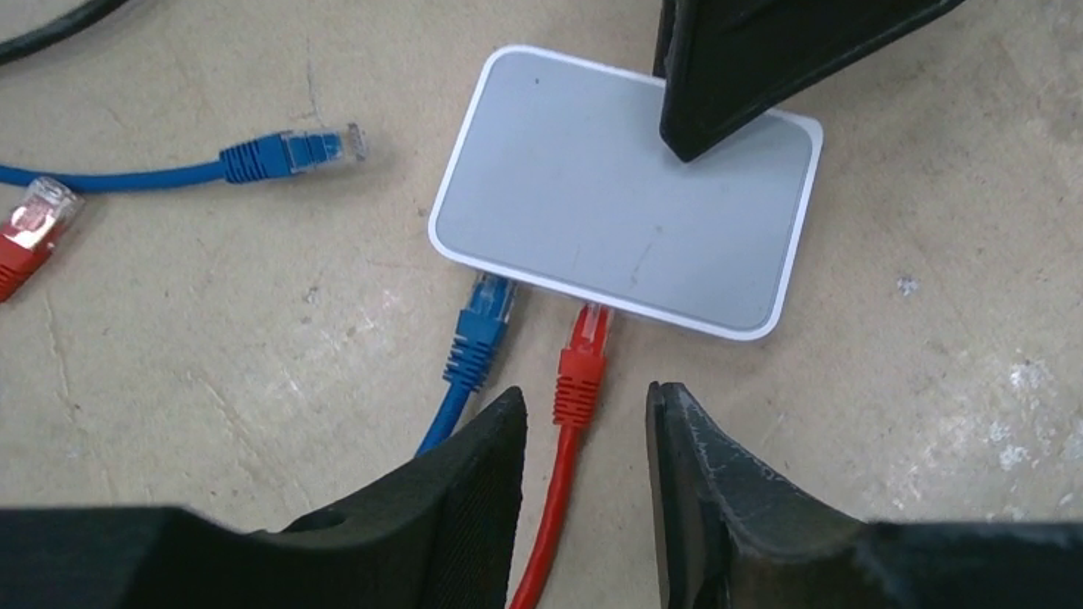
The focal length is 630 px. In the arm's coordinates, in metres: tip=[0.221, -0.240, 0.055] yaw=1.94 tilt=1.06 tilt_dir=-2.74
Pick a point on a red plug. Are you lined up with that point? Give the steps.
Red plug: at (37, 221)
Going straight down, the gripper lands at: (610, 401)
Error right in the picture ≈ -0.186 m
Error up in the picture ≈ 0.056 m
Picture right, in the arm's axes = (cos(yaw), sin(yaw)) = (cos(1.94), sin(1.94)) = (-0.361, 0.933)
Picture up, in the arm's axes = (-sin(yaw), cos(yaw)) = (-0.933, -0.361)
Move = error right × picture right + error up × picture up = -0.186 × (-0.361, 0.933) + 0.056 × (-0.933, -0.361) = (0.015, -0.194) m
Goal = tip + move = (0.221, -0.240) + (0.015, -0.194) = (0.236, -0.434) m
Length of the move = √(0.015² + (-0.194)²) = 0.195 m
Lined up (within 0.02 m)? 0.195 ≥ 0.02, so no
